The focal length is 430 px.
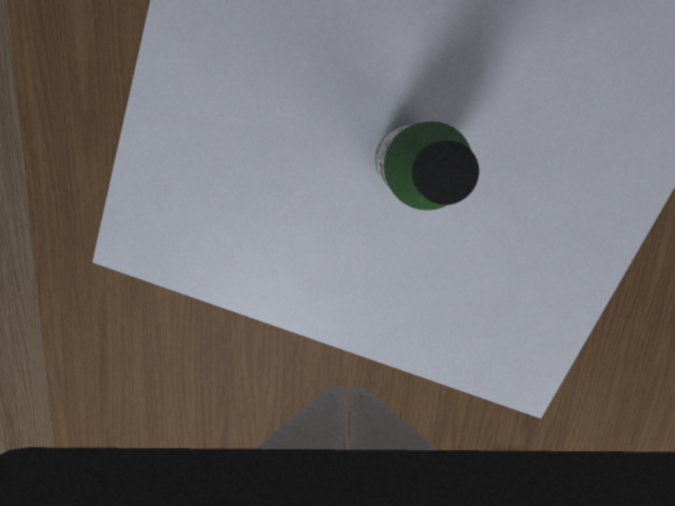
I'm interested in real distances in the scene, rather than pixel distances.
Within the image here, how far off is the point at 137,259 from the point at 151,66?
0.165 meters

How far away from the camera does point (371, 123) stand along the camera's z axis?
35.0cm

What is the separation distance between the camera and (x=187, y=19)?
0.334 meters

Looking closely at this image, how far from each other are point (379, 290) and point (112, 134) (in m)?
0.265

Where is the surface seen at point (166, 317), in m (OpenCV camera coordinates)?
(-0.161, 0.061, 0.402)

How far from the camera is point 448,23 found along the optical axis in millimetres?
329

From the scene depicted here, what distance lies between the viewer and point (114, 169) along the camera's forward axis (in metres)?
0.366

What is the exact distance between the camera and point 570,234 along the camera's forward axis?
1.207 ft

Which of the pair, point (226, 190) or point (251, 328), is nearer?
point (226, 190)

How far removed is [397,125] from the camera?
349 millimetres

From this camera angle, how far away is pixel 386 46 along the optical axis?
13.16 inches

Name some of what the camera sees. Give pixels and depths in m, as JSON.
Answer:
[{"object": "bottle", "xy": [431, 168], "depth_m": 0.202}]

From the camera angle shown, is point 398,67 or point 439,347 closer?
point 398,67

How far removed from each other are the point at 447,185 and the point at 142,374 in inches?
14.13

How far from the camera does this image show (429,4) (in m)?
0.326

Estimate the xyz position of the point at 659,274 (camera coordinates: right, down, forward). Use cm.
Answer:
(28.4, 1.9, 37.6)

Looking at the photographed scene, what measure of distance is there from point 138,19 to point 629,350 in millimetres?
511
